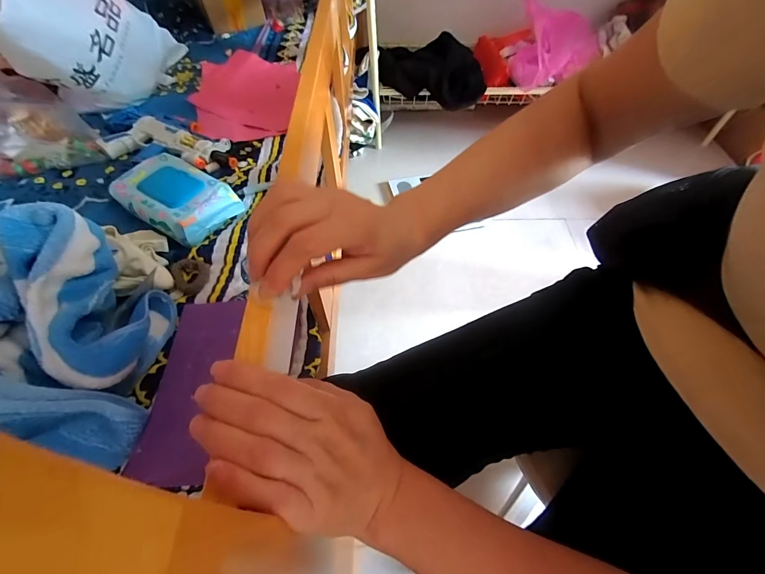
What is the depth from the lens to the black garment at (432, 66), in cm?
109.3
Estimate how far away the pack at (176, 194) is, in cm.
54.4
